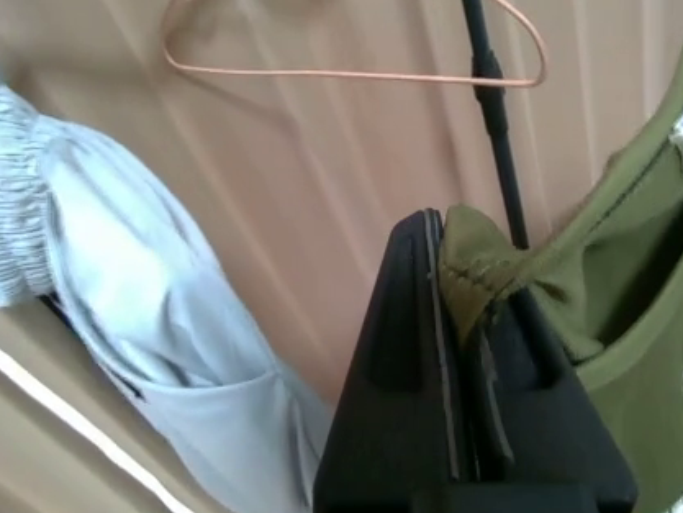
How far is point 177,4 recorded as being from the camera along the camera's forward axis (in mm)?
578

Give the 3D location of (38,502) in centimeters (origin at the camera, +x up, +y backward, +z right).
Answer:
(-29.9, -68.9, -36.6)

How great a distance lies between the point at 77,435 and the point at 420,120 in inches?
24.17

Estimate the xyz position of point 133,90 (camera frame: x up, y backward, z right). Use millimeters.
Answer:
(175, -588, -218)

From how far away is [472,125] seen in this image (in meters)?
0.82

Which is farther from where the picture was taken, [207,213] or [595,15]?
[595,15]

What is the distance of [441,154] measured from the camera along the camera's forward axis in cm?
81.5

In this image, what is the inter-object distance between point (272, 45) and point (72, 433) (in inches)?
20.96

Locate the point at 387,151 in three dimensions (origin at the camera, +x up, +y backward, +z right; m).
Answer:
(0.151, -0.765, 0.066)

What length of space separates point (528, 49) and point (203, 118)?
0.52 m

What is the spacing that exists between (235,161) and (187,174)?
0.06 metres

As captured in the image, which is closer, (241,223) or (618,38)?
(241,223)

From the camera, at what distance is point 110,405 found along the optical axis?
0.70 metres

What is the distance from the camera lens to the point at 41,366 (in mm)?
644

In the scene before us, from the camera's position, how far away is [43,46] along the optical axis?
1.769 feet

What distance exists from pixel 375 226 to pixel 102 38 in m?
0.42

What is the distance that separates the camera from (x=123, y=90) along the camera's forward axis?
58.4cm

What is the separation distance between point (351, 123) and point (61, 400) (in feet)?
1.61

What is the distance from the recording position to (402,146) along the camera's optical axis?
0.78m

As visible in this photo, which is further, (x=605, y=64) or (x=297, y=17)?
(x=605, y=64)

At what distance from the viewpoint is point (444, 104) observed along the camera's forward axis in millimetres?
783
